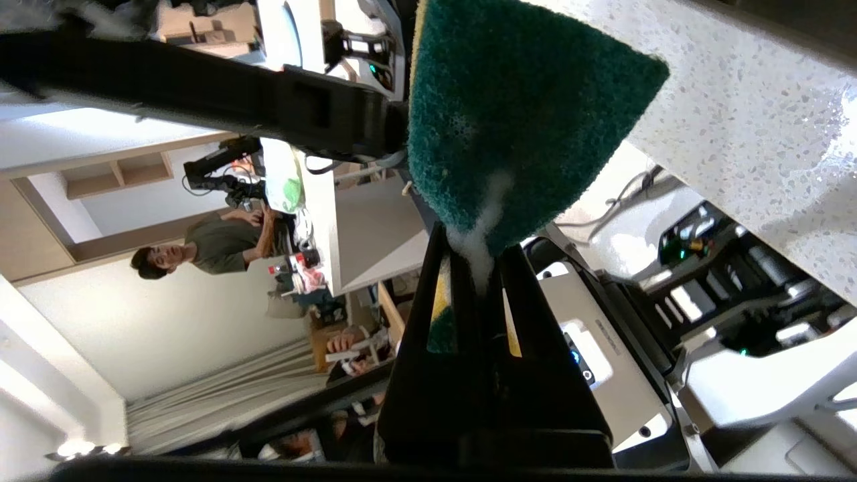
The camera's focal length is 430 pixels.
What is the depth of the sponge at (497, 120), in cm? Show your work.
Actual span ≈ 4.7 cm
Endpoints: (413, 56), (585, 188)
Span in the image = √((585 − 413)² + (188 − 56)²) = 217 px
Depth = focal length × actual span ÷ span in the image = 430 × 4.7 ÷ 217 = 9.3 cm
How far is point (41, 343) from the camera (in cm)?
308.1
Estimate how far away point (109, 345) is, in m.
3.369
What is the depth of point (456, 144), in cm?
9.3
